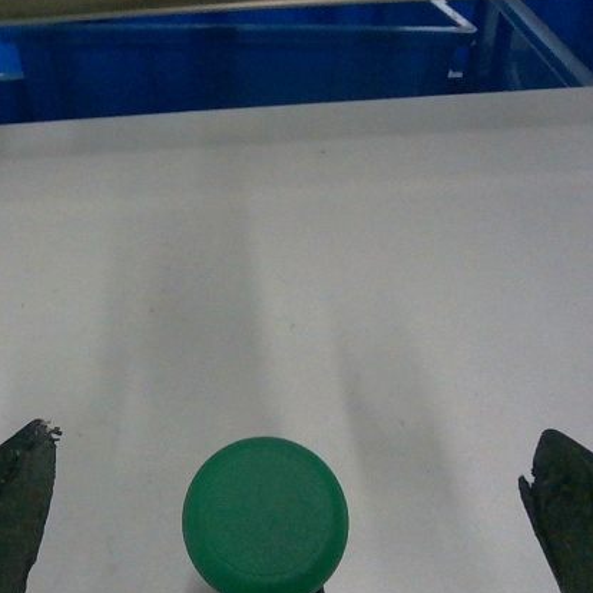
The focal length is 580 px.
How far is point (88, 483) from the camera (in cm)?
21.6
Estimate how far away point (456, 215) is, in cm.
29.7
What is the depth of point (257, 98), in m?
0.622
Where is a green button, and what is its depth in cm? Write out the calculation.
Location: (265, 526)
Edge pixels: (182, 522), (348, 522)
Span in the image = 348 − 182 = 166 px
Actual span ≈ 3.7 cm
Distance = focal length × actual span ÷ span in the image = 580 × 3.7 ÷ 166 = 12.9 cm
